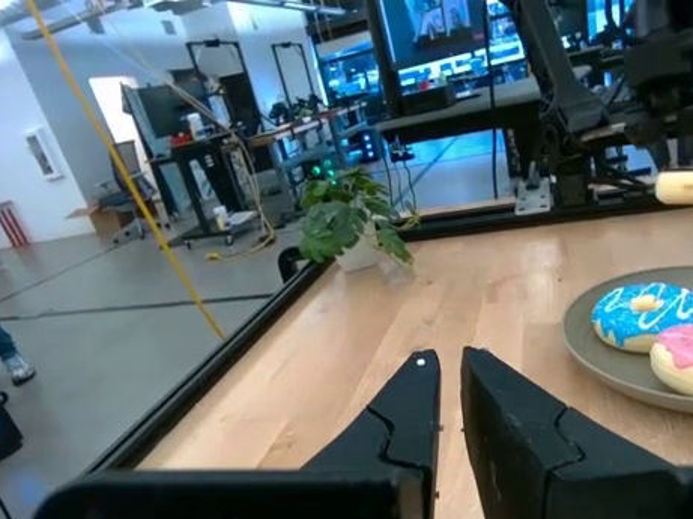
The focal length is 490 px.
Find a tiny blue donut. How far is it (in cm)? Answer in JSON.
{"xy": [641, 309], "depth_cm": 38.5}
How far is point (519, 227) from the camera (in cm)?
71.9
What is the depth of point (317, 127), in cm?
439.7
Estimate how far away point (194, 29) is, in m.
4.527
